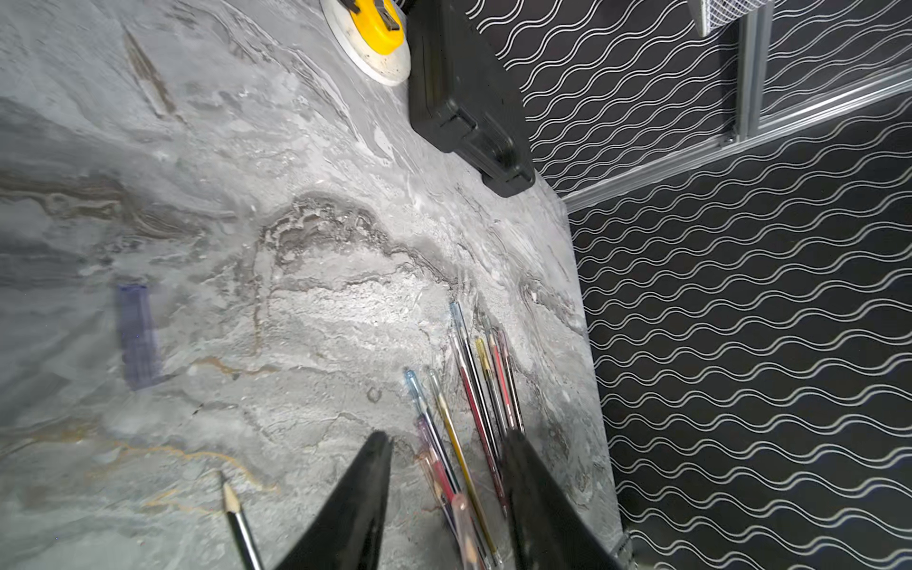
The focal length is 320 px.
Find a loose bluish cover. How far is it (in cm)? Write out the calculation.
Pixel: (138, 340)
Edge pixels: (127, 283), (146, 387)
Size in the image = √((146 − 127)² + (387 − 283)²) = 106 px
Actual size ≈ 4.9 cm
Distance from the camera = focal length × actual size / size in the image = 320 × 4.9 / 106 = 14.8 cm
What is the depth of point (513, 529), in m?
0.09
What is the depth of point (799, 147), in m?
0.65
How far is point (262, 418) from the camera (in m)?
0.19
